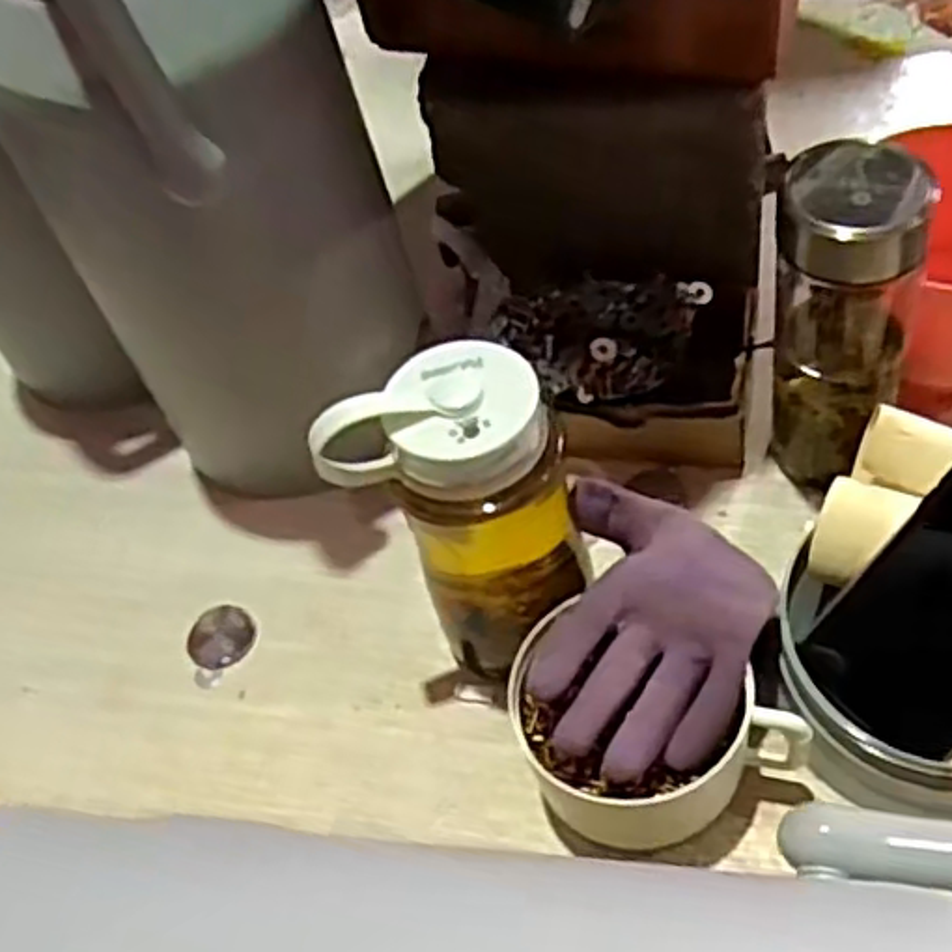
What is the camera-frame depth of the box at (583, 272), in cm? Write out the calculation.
Opposite edges: (596, 78), (596, 460)
True size across the line of sight ≈ 21.7 cm
Apparent size = 460 − 78 = 382 px
Focal length ≈ 1040 px
Depth = focal length × true size / apparent size = 1040 × 21.7 / 382 = 59.1 cm
